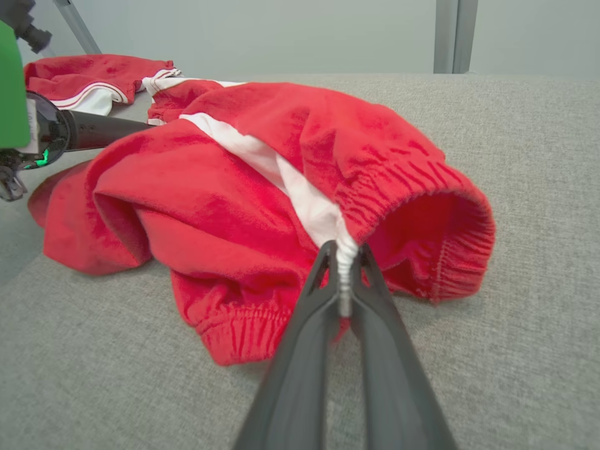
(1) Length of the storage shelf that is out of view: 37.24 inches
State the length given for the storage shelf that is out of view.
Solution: 37.24 inches
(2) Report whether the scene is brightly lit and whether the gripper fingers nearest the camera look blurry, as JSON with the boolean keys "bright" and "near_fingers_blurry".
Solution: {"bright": true, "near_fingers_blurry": true}
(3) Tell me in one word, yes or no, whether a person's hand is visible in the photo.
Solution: No
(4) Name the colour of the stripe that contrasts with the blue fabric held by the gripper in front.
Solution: The fabric held by the gripper is red, not blue, and its stripe is white.
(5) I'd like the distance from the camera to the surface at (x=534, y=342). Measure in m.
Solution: 0.102 m
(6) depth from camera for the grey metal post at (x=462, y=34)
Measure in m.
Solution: 0.508 m
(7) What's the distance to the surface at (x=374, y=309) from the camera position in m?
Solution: 0.071 m
